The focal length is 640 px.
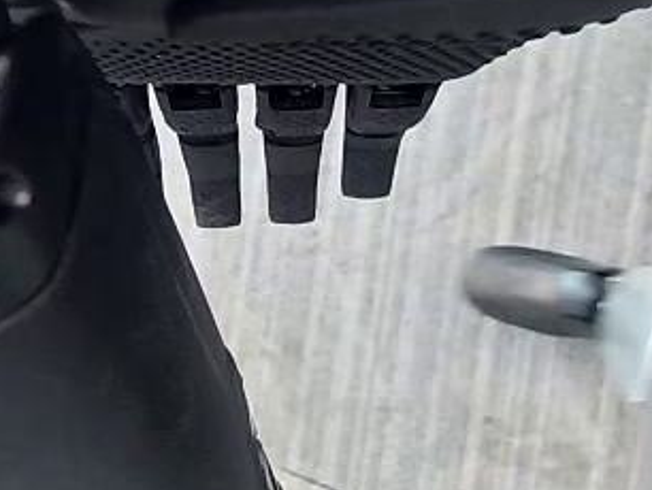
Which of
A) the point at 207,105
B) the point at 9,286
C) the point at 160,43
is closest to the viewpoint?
the point at 9,286

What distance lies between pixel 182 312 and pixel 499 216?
1.879 ft

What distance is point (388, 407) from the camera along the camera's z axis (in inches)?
26.70

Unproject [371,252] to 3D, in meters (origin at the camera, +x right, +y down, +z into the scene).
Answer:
(0.045, 0.007, 0.674)

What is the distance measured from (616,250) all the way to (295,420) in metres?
0.375

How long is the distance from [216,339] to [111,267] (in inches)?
1.03

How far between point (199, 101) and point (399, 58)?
52mm

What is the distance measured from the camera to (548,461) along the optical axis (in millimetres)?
609

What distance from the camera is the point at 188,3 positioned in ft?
0.203

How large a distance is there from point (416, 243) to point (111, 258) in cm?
60.0

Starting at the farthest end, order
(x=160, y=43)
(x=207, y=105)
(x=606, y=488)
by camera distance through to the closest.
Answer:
(x=606, y=488)
(x=207, y=105)
(x=160, y=43)

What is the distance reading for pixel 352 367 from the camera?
0.695 metres

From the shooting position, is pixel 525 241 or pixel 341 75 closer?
pixel 341 75

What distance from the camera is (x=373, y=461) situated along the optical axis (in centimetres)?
69.1

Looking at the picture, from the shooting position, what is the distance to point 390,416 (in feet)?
2.222

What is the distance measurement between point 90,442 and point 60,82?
0.035m

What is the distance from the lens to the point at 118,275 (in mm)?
61

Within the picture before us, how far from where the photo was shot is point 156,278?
6.7cm

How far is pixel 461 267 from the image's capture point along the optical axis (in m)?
0.631

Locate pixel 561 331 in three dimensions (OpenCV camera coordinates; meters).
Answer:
(0.190, 0.068, 0.563)

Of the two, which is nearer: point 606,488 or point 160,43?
point 160,43

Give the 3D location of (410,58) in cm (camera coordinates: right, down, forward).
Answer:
(1.1, -2.5, 8.7)
